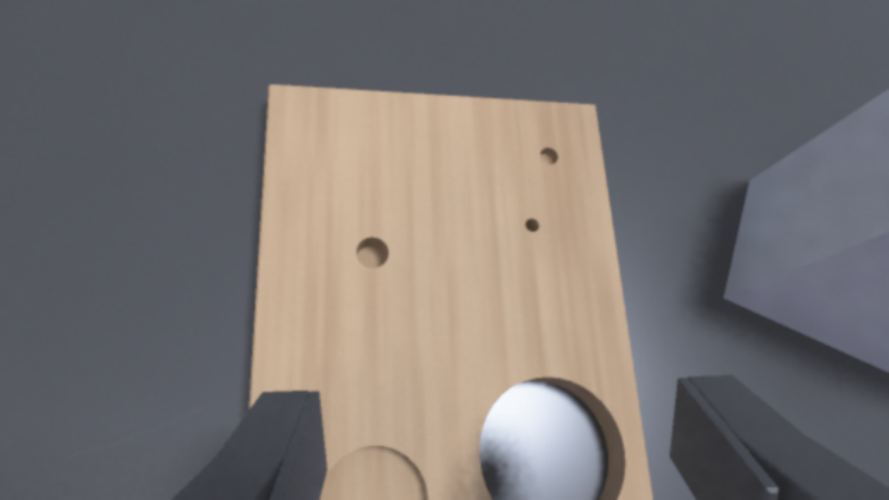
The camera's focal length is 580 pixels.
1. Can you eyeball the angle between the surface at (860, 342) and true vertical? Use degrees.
0°.
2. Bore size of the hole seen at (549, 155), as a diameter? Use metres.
0.006 m.
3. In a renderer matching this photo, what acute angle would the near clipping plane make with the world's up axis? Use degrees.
68°.
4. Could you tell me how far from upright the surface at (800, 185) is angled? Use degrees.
0°.
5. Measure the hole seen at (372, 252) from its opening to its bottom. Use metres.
0.008 m.
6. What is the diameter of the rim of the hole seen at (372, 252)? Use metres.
0.009 m.
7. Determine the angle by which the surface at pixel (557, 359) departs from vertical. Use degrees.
90°.
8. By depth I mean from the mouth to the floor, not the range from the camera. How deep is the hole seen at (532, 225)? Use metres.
0.007 m.
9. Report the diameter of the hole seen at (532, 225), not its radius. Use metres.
0.004 m.
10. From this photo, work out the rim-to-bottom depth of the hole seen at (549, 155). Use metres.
0.004 m.
